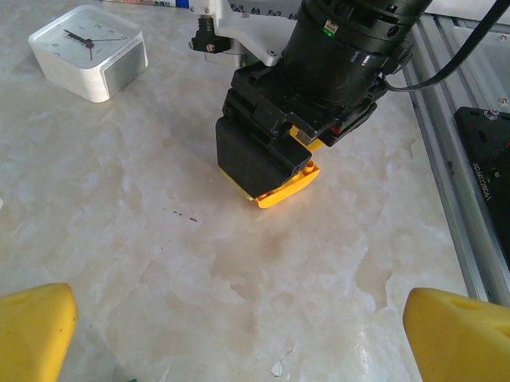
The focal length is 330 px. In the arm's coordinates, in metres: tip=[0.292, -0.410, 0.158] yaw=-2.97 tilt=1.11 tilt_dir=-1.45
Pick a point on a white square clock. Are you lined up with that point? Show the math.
White square clock: at (89, 50)
Where the gripper would land, going straight down: (218, 373)
Gap right in the image ~ -0.140 m
Gap up in the image ~ 0.269 m
Image right, in the arm's axes = (cos(yaw), sin(yaw)) = (cos(-2.97), sin(-2.97)) = (-0.985, -0.171)
Image up, in the arm's axes = (-sin(yaw), cos(yaw)) = (0.171, -0.985)
Move = gap right * image right + gap up * image up = -0.140 * (-0.985, -0.171) + 0.269 * (0.171, -0.985) = (0.184, -0.241) m
New position = tip + move = (0.292, -0.410) + (0.184, -0.241) = (0.476, -0.651) m
Length of the move = sqrt(0.184**2 + (-0.241)**2) = 0.303 m
Lined up (within 0.02 m)? 0.303 >= 0.02, so no
